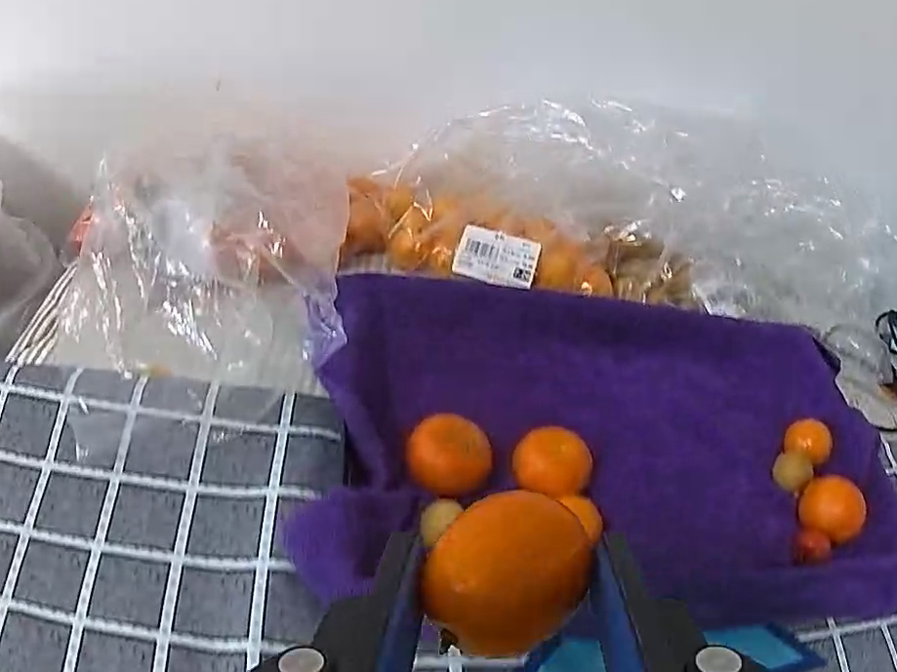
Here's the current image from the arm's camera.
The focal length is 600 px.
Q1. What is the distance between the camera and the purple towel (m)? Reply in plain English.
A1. It's 0.378 m away.

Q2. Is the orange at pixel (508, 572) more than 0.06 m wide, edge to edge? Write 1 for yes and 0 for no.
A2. 0

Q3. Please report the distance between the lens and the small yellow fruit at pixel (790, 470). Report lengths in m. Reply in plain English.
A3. Around 0.333 m.

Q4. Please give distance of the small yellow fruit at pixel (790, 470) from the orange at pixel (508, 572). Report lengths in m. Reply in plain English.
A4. Roughly 0.285 m in a straight line.

